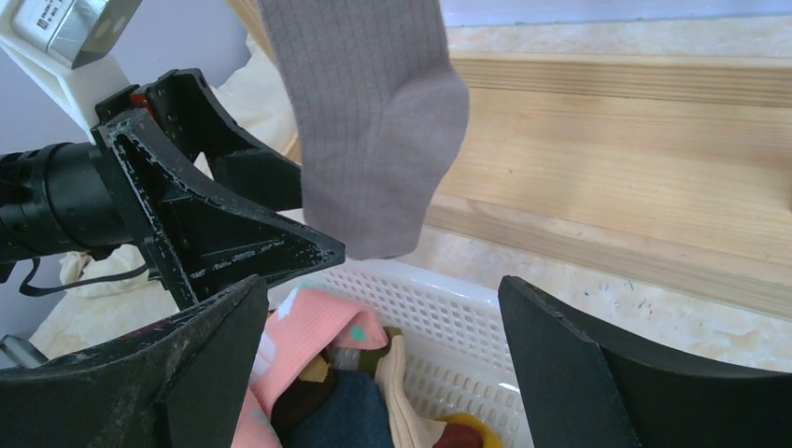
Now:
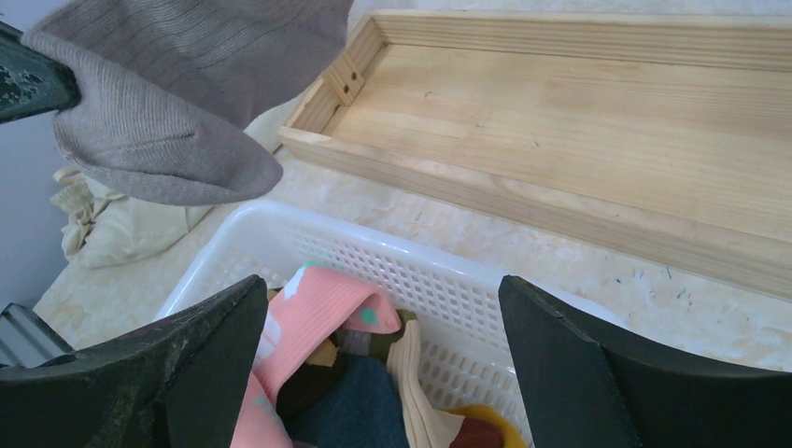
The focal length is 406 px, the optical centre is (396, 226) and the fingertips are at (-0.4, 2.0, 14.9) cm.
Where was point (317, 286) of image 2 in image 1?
[308, 305]
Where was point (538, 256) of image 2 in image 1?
[514, 273]
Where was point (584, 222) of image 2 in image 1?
[552, 241]
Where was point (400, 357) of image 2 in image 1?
[386, 369]
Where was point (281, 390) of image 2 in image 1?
[276, 404]
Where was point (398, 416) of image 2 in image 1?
[385, 423]
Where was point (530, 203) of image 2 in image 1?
[505, 224]
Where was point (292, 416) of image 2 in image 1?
[286, 430]
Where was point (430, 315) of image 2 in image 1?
[414, 331]
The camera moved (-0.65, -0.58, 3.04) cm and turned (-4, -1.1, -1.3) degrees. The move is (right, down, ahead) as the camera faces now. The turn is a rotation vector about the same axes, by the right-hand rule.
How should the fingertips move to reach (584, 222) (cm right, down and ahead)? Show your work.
In image 1: (552, 241)
Lens distortion: small
Without the rotation = (552, 241) rotated by (4, 1.1, 1.3) degrees = (561, 216)
Disparity in x = 561 - 584 = -23 px
Pixels from centre = 561 - 396 = 165 px
Depth = (focal length * move right - pixels from centre * move ahead) / disparity = (406 * (-0.65) - 165 * 3.04) / (-23) = (-263.9 - 501.6) / (-23) = -765.5 / (-23) = 33.3 cm
Right of the camera = (x - centre x) * depth / focal length = (584 - 396) * 33.3 / 406 = 15.4 cm
Down from the camera = (y - centre y) * depth / focal length = (222 - 226) * 33.3 / 406 = -0.3 cm
From the fingertips = (right, down, depth) - fingertips = (15.4, -0.3, 33.3) - (-0.4, 2.0, 14.9) = (15.8, -2.3, 18.4) cm
Between the fingers? no
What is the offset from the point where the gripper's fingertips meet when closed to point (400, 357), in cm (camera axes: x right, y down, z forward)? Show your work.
In image 1: (386, 369)
Lens distortion: small
Without the rotation = (386, 369) rotated by (4, 1.1, 1.3) degrees = (391, 338)
Disparity in y = 338 - 357 = -19 px
Pixels from centre = 338 - 226 = 112 px
Depth = (focal length * move down - pixels from centre * move ahead) / disparity = (406 * (-0.58) - 112 * 3.04) / (-19) = (-235.48 - 340.48) / (-19) = -575.96 / (-19) = 30.3 cm
Right of the camera = (x - centre x) * depth / focal length = (400 - 396) * 30.3 / 406 = 0.3 cm
Down from the camera = (y - centre y) * depth / focal length = (357 - 226) * 30.3 / 406 = 9.8 cm
From the fingertips = (right, down, depth) - fingertips = (0.3, 9.8, 30.3) - (-0.4, 2.0, 14.9) = (0.7, 7.8, 15.4) cm
Between the fingers? no
